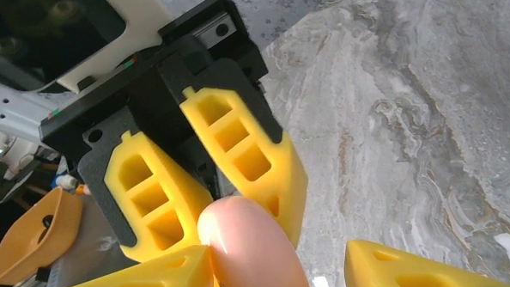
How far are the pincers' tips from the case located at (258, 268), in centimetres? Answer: 0.9 centimetres
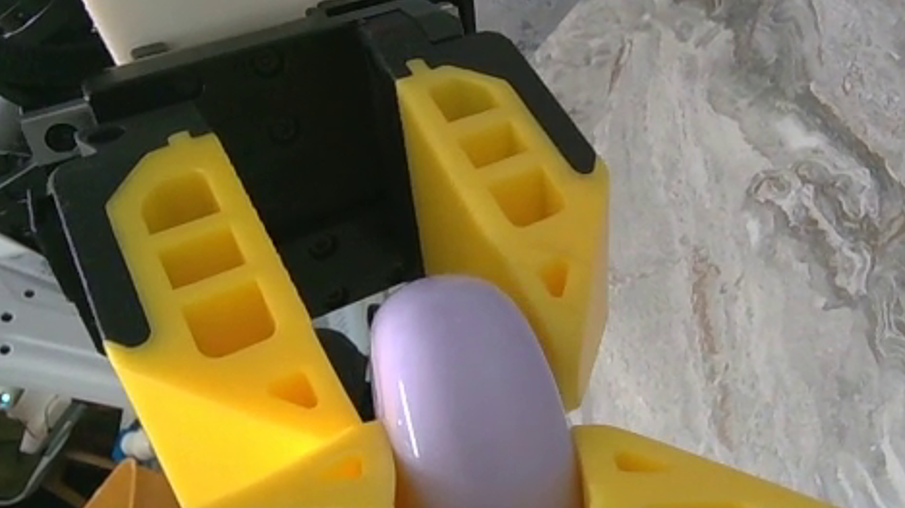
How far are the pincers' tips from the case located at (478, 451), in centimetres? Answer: 1.8 centimetres
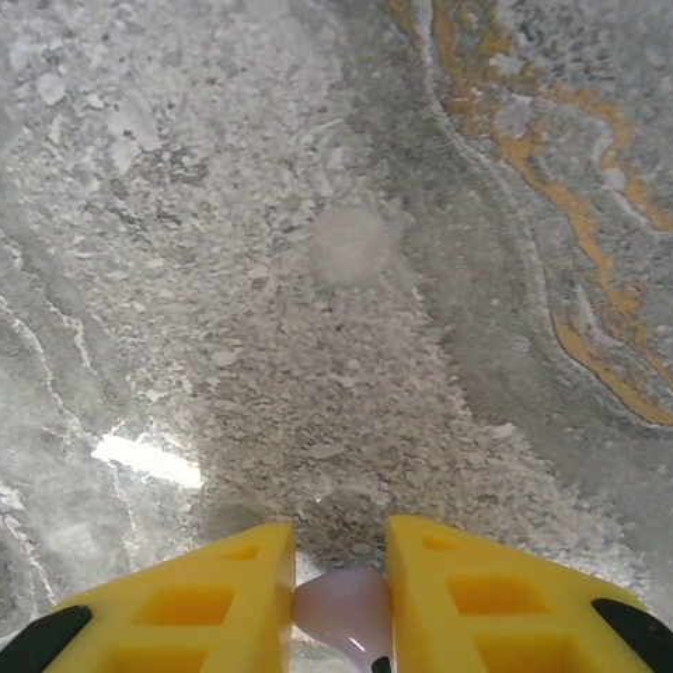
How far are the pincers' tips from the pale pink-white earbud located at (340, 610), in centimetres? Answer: 1.0 centimetres
